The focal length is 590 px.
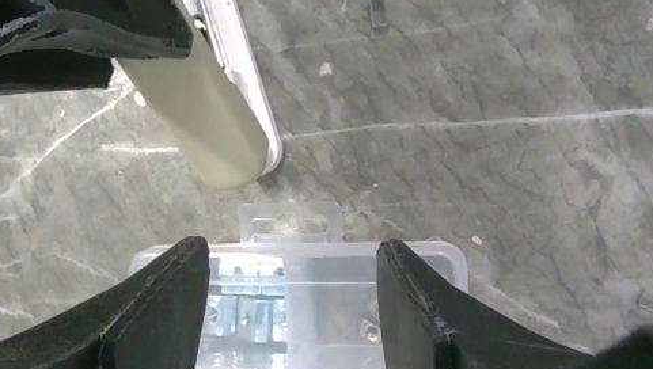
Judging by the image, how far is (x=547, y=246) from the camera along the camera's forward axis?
24.0cm

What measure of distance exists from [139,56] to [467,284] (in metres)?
0.16

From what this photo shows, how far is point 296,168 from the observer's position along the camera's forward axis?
0.877 feet

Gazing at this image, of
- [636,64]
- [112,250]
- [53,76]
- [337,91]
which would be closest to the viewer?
[53,76]

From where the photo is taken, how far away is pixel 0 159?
12.23 inches

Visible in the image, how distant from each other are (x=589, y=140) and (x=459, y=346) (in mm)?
185

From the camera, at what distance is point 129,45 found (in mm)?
165

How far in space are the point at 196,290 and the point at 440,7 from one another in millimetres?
172

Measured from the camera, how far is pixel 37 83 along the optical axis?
17.6 centimetres

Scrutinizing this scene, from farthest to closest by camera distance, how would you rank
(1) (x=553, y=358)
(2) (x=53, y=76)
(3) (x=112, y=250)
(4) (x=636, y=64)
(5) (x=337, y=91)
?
1. (3) (x=112, y=250)
2. (5) (x=337, y=91)
3. (4) (x=636, y=64)
4. (2) (x=53, y=76)
5. (1) (x=553, y=358)

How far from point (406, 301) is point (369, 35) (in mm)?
179

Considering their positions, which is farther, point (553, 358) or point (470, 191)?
point (470, 191)

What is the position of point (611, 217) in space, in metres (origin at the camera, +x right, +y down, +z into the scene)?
(0.112, 0.013, 0.234)

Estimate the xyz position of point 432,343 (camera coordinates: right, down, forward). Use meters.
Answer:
(0.014, 0.022, 0.081)

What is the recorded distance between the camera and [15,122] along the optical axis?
0.31 metres

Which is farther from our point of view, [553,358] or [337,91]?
[337,91]

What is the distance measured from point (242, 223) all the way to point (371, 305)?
0.07 meters

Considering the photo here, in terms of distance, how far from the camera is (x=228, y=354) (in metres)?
0.28

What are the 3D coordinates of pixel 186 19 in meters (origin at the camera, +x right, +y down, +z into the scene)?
(-0.051, -0.060, 0.212)

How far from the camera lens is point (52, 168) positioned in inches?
11.89

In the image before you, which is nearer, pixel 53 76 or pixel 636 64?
pixel 53 76

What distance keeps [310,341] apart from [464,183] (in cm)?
9.8

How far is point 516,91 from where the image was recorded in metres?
0.24
